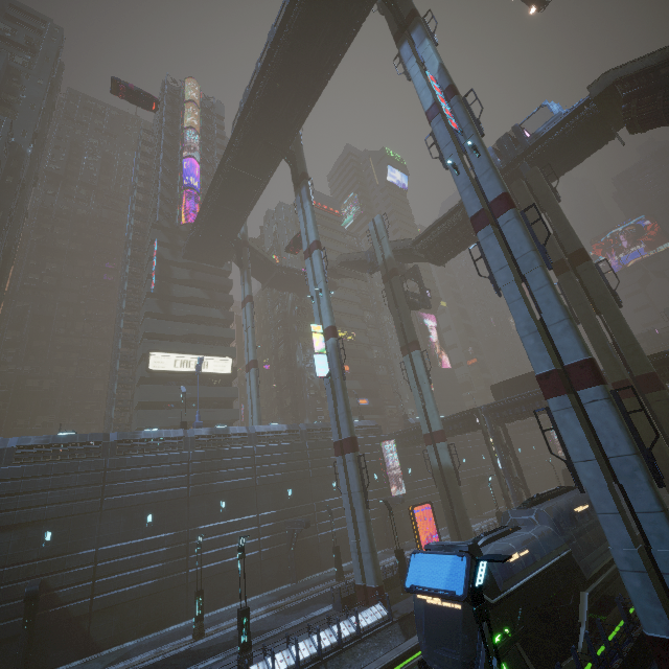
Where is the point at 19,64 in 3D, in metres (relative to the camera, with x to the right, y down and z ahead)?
(-47.67, -40.87, 50.59)

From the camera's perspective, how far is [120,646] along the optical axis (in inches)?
862

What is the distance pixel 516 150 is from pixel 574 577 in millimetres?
30892

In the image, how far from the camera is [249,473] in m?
31.5

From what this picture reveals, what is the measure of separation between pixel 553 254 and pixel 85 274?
79.2 metres

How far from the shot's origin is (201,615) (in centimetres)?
2136

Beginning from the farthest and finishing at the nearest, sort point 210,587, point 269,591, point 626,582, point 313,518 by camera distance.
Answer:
point 313,518 → point 269,591 → point 210,587 → point 626,582

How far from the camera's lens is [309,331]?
58.4m

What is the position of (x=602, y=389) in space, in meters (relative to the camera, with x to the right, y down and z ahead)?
(10.24, 2.10, 12.78)

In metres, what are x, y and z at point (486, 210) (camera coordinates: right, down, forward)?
(8.07, -6.57, 17.75)

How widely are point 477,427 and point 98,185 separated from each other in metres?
92.2

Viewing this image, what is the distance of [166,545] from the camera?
25641mm

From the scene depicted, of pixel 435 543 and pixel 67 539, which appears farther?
pixel 67 539

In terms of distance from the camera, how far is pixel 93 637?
2167 centimetres

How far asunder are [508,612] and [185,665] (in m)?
17.3

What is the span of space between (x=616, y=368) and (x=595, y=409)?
10877mm

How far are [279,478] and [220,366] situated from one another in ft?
63.5

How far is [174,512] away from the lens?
27.0 metres

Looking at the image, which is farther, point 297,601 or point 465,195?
point 297,601

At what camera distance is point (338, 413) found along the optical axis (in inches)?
1002

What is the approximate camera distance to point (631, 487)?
1177 centimetres

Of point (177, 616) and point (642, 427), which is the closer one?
point (642, 427)

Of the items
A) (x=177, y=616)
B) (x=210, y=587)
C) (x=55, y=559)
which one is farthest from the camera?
(x=210, y=587)
